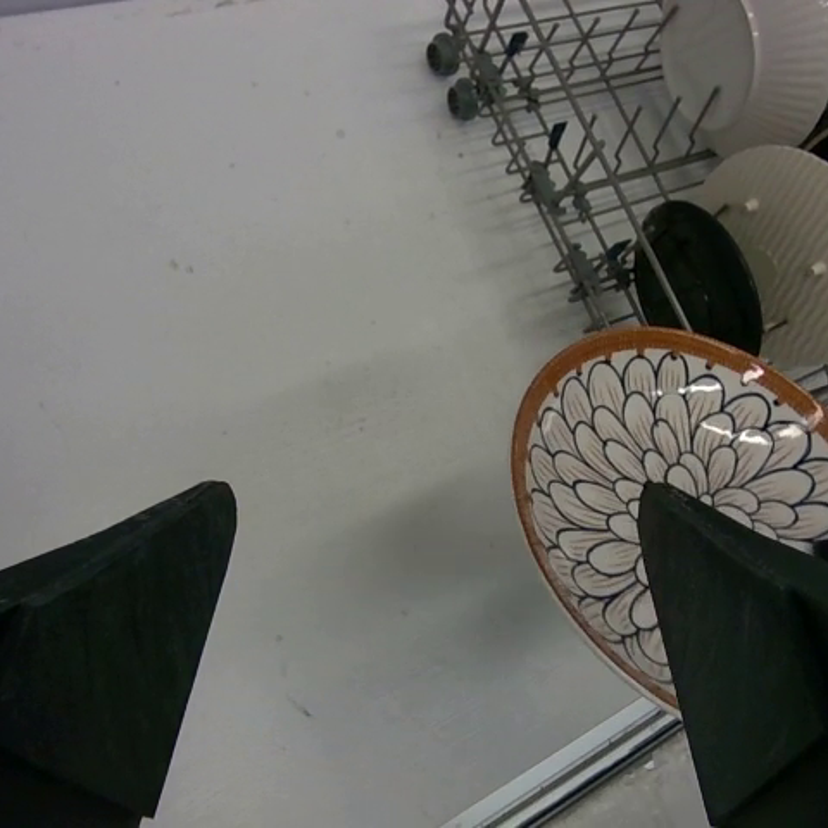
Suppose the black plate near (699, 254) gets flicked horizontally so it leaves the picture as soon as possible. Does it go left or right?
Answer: Right
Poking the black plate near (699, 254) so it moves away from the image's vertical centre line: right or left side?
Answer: Left
